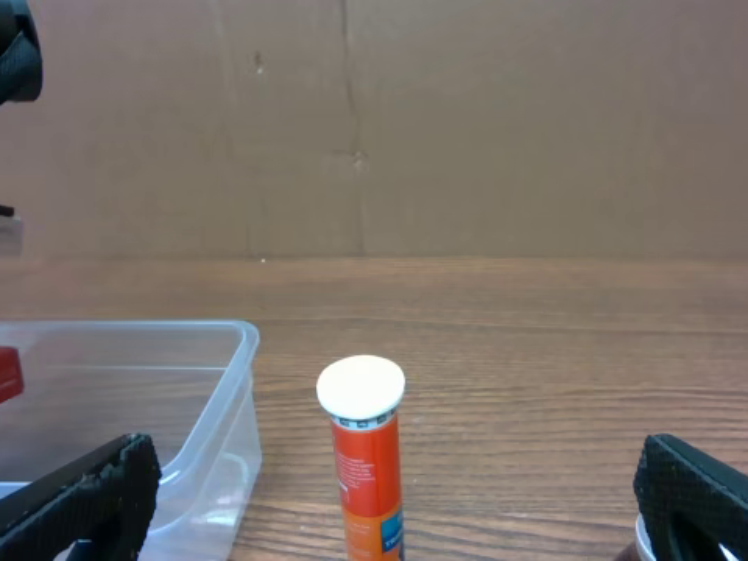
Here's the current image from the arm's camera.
Looking at the white cap at pixel [360, 382] and the container at pixel [122, 376], the camera sits closer to the white cap.
The white cap at pixel [360, 382] is roughly 3.4 cm across.
